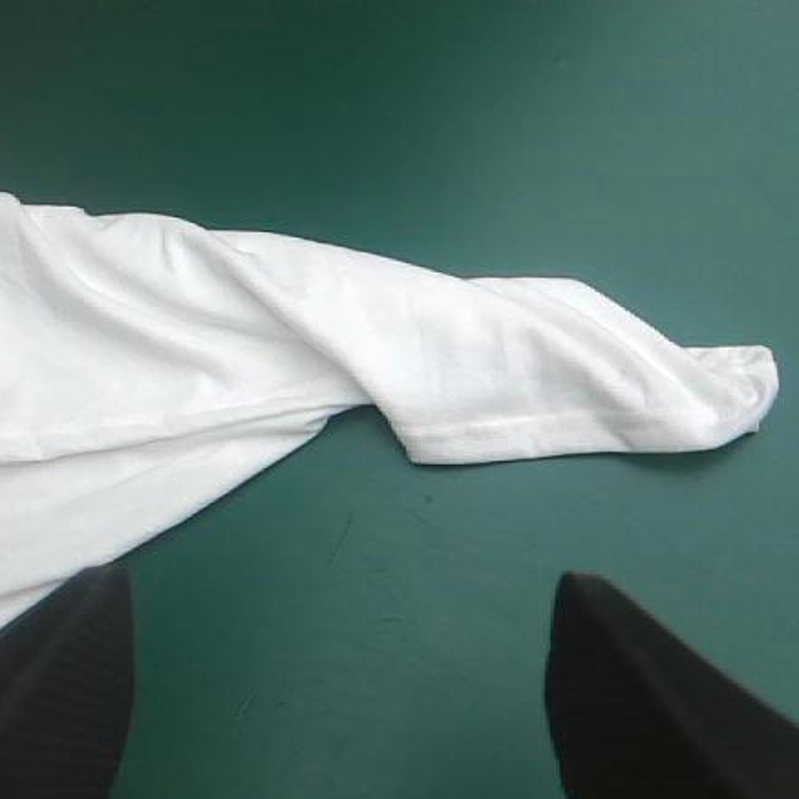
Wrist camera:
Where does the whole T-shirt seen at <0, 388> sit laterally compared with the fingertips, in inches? 6.5 left
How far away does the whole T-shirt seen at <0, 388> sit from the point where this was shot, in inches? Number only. 17.6
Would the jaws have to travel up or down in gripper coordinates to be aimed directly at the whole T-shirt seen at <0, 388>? down
